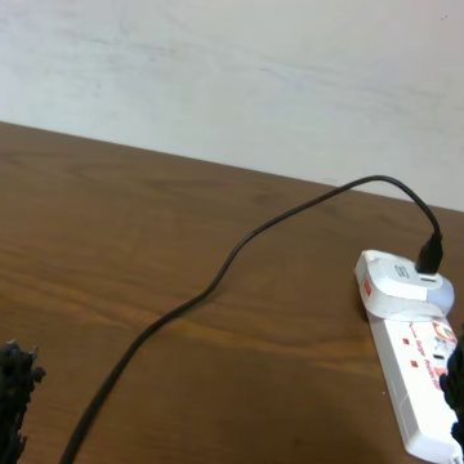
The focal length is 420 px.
how far is the white adapter near column 406, row 297 away from the gripper tips
Reply in plain English. -> The gap is 273 millimeters.
